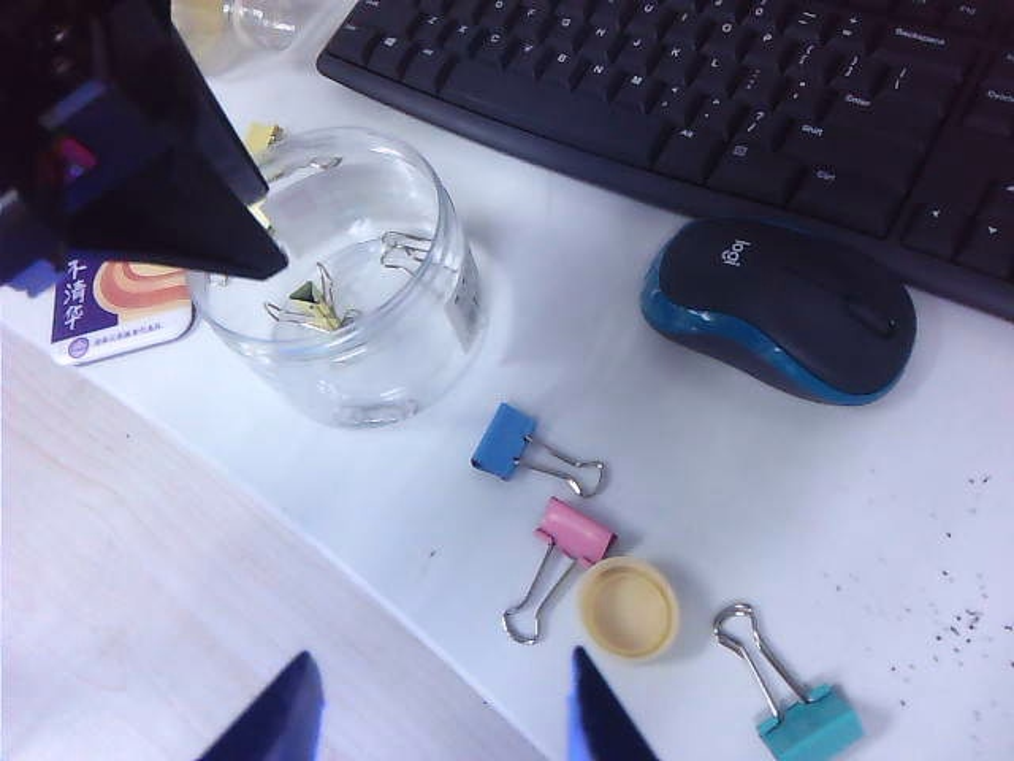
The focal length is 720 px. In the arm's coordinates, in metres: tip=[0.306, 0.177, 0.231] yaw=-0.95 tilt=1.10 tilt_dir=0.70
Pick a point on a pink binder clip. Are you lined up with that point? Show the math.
Pink binder clip: pixel (564, 530)
Where the gripper would land if lowered straight down: (567, 754)
Offset right in the picture ≈ 0.002 m
Offset up in the picture ≈ 0.068 m
Picture right, in the arm's axes = (cos(yaw), sin(yaw)) = (cos(-0.95), sin(-0.95)) = (0.582, -0.813)
Picture up, in the arm's axes = (-sin(yaw), cos(yaw)) = (0.813, 0.582)
Move = offset right × picture right + offset up × picture up = 0.002 × (0.582, -0.813) + 0.068 × (0.813, 0.582) = (0.056, 0.038) m
Goal = tip + move = (0.306, 0.177) + (0.056, 0.038) = (0.362, 0.215) m
Distance to move = √(0.056² + 0.038²) = 0.068 m
Lined up (within 0.02 m)? 0.068 ≥ 0.02, so no
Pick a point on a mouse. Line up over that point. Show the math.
Mouse: pixel (780, 302)
Where the gripper would land if lowered straight down: (567, 754)
Offset right in the picture ≈ 0.081 m
Offset up in the picture ≈ 0.137 m
Picture right, in the arm's axes = (cos(yaw), sin(yaw)) = (cos(-0.95), sin(-0.95)) = (0.582, -0.813)
Picture up, in the arm's axes = (-sin(yaw), cos(yaw)) = (0.813, 0.582)
Move = offset right × picture right + offset up × picture up = 0.081 × (0.582, -0.813) + 0.137 × (0.813, 0.582) = (0.159, 0.014) m
Goal = tip + move = (0.306, 0.177) + (0.159, 0.014) = (0.465, 0.191) m
Distance to move = √(0.159² + 0.014²) = 0.160 m
Lined up before moving (within 0.02 m)? 0.160 ≥ 0.02, so no
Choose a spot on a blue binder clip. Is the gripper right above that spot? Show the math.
Blue binder clip: pixel (509, 435)
Where the gripper would land if lowered straight down: (567, 754)
Offset right in the picture ≈ -0.018 m
Offset up in the picture ≈ 0.105 m
Picture right, in the arm's axes = (cos(yaw), sin(yaw)) = (cos(-0.95), sin(-0.95)) = (0.582, -0.813)
Picture up, in the arm's axes = (-sin(yaw), cos(yaw)) = (0.813, 0.582)
Move = offset right × picture right + offset up × picture up = -0.018 × (0.582, -0.813) + 0.105 × (0.813, 0.582) = (0.075, 0.076) m
Goal = tip + move = (0.306, 0.177) + (0.075, 0.076) = (0.381, 0.253) m
Distance to move = √(0.075² + 0.076²) = 0.107 m
Lined up (within 0.02 m)? 0.107 ≥ 0.02, so no
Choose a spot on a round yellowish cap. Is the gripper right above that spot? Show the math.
Round yellowish cap: pixel (628, 603)
Where the gripper would land if lowered straight down: (567, 754)
Offset right in the picture ≈ 0.022 m
Offset up in the picture ≈ 0.045 m
Picture right, in the arm's axes = (cos(yaw), sin(yaw)) = (cos(-0.95), sin(-0.95)) = (0.582, -0.813)
Picture up, in the arm's axes = (-sin(yaw), cos(yaw)) = (0.813, 0.582)
Move = offset right × picture right + offset up × picture up = 0.022 × (0.582, -0.813) + 0.045 × (0.813, 0.582) = (0.049, 0.008) m
Goal = tip + move = (0.306, 0.177) + (0.049, 0.008) = (0.355, 0.185) m
Distance to move = √(0.049² + 0.008²) = 0.050 m
Lined up (within 0.02 m)? 0.050 ≥ 0.02, so no
